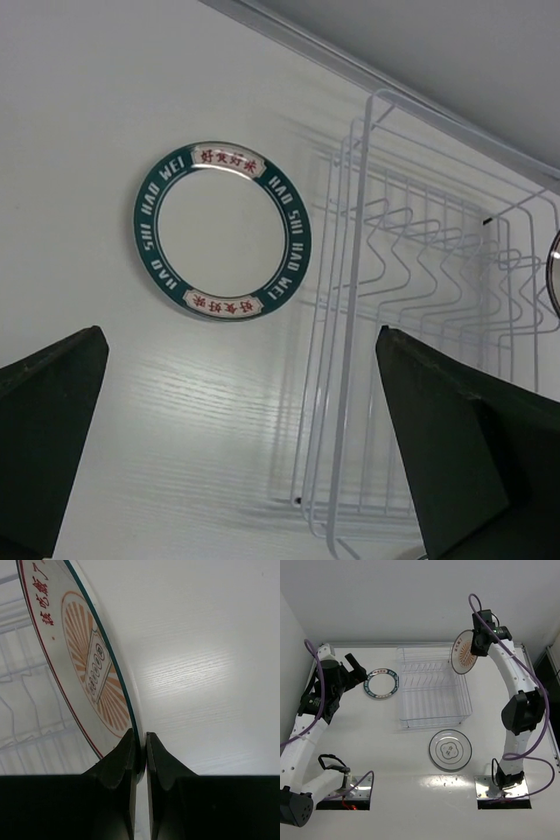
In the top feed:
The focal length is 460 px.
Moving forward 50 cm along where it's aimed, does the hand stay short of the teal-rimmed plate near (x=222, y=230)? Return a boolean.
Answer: False
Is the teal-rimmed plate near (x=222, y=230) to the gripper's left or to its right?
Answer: Left
